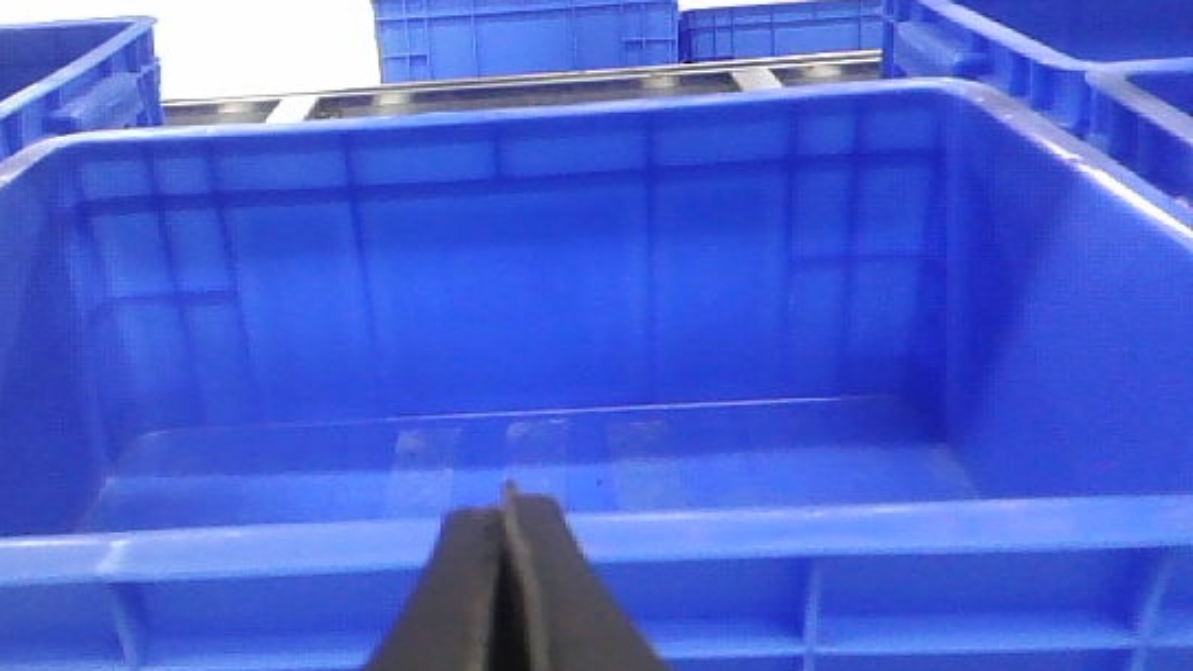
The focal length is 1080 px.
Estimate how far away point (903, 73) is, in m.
0.722
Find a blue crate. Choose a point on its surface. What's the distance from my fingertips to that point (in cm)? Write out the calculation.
Where the fingertips would meet: at (509, 584), depth: about 11.7 cm
Blue crate: at (599, 25), depth: about 151.3 cm
Ahead = object depth - fingertip depth = 151.3 - 11.7 = 139.6 cm
Right of the fingertips: about 16.2 cm
Down from the fingertips: about -39.8 cm
Distance = sqrt(ahead^2 + right^2 + down^2) = sqrt(139.6^2 + 16.2^2 + (-39.8)^2) = 146.1 cm
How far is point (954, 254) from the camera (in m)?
0.485
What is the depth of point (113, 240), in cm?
52.3
